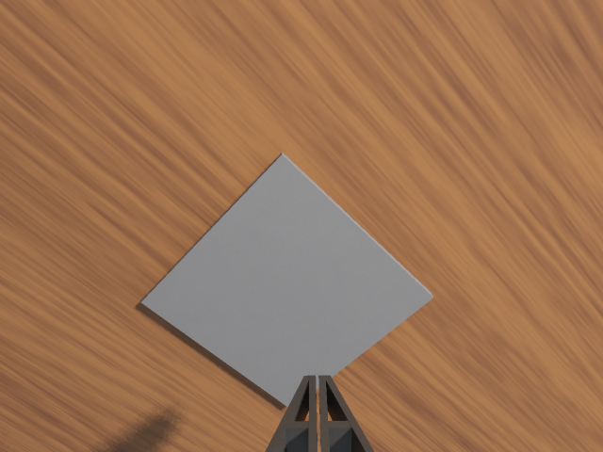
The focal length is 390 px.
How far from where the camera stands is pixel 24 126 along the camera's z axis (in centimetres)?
16.1

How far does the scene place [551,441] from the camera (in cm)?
23.2

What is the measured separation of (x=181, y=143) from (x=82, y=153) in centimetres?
4.3

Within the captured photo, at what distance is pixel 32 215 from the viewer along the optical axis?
176 millimetres

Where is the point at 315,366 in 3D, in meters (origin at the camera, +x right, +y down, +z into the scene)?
(0.007, 0.073, 0.203)

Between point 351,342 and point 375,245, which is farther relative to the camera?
point 351,342

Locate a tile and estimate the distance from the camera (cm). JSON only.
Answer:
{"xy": [286, 285], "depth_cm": 18.5}

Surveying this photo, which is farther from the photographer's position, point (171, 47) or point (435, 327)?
point (435, 327)

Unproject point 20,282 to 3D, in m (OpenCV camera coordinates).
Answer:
(-0.136, 0.027, 0.189)

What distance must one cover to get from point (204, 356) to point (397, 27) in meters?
0.178

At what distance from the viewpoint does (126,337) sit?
0.662 ft

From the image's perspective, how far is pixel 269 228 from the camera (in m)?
0.173

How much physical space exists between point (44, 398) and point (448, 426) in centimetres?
22.9

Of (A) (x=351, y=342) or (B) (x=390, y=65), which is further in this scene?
(A) (x=351, y=342)

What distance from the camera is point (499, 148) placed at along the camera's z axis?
6.52 inches

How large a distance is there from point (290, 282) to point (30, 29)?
14.5 centimetres

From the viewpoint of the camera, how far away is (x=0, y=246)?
18.2 centimetres

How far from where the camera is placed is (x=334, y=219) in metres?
0.172
